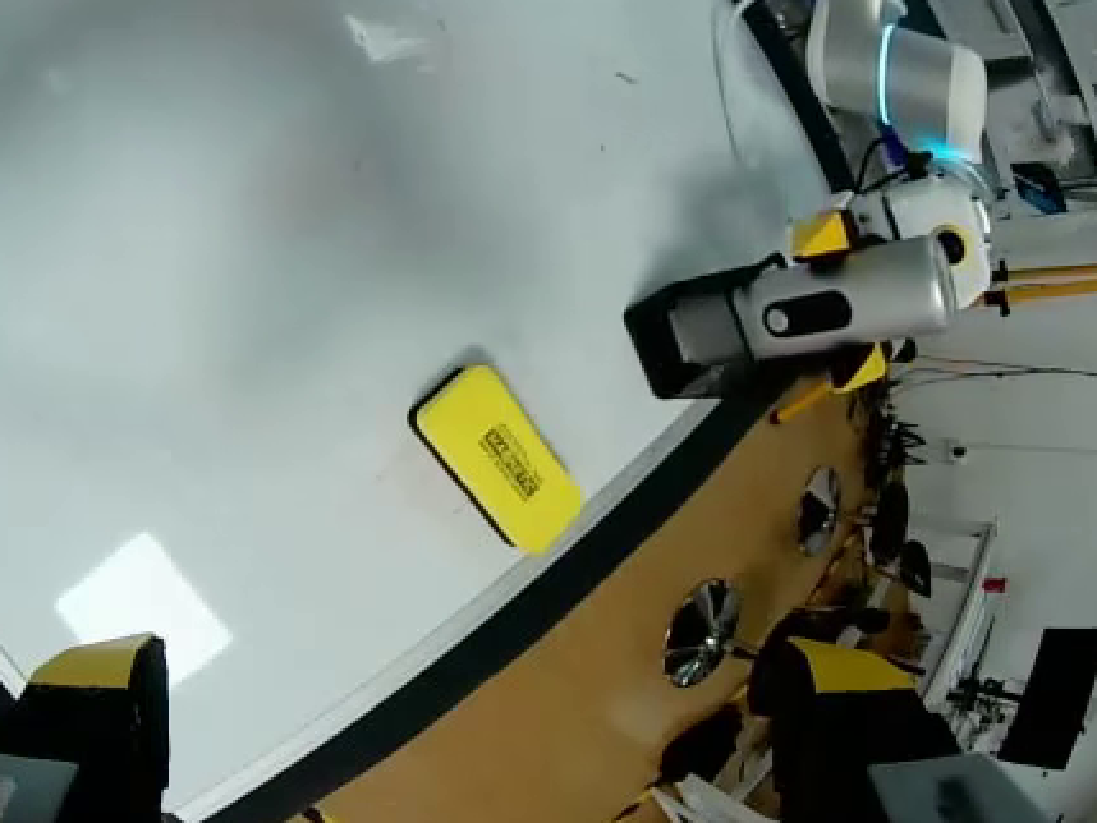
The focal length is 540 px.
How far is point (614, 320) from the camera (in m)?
0.36
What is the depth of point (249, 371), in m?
0.26
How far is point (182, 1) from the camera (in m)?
0.22
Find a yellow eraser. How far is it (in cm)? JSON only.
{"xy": [471, 423], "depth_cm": 28.5}
